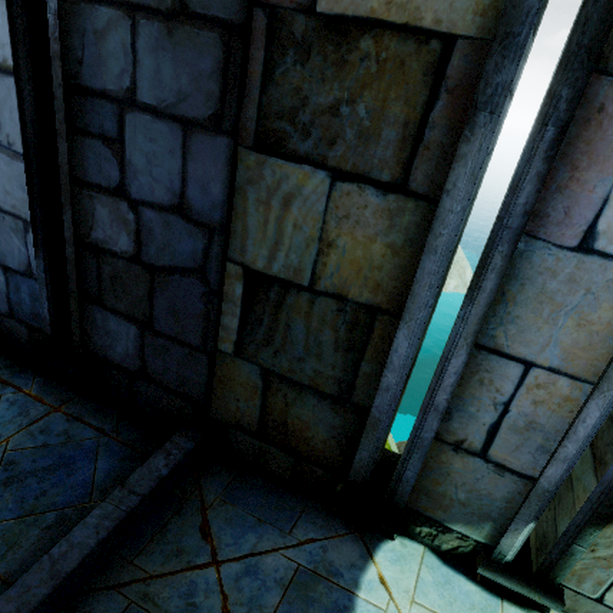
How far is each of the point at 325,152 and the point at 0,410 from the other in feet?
9.61

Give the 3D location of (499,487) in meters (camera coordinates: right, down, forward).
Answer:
(1.11, 1.05, 2.55)

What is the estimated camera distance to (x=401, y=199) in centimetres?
226

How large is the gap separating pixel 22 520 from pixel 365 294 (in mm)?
2352

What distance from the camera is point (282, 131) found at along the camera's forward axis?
7.84ft

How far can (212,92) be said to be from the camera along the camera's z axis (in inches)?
95.9

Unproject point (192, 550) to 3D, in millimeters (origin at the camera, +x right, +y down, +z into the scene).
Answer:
(-667, 1441, 2580)

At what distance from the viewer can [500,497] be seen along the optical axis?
2566 millimetres

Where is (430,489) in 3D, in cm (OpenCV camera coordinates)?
(77, 114, 274)

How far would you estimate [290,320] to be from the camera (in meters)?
2.74

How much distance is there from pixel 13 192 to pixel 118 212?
3.03ft

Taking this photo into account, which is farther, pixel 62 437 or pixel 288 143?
pixel 62 437

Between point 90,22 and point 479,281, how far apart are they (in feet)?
8.03

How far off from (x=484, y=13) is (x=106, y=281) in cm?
265

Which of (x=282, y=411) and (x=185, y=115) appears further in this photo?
(x=282, y=411)

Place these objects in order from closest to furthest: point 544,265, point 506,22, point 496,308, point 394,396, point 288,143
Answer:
point 506,22 < point 544,265 < point 496,308 < point 288,143 < point 394,396

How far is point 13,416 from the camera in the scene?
326cm

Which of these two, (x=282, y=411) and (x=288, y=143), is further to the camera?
(x=282, y=411)

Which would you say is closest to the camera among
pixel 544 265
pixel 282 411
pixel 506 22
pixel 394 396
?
pixel 506 22

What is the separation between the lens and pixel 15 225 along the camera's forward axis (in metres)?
3.39

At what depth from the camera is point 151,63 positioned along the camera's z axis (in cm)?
252

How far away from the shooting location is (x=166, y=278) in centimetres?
299

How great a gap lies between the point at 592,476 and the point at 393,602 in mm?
1319
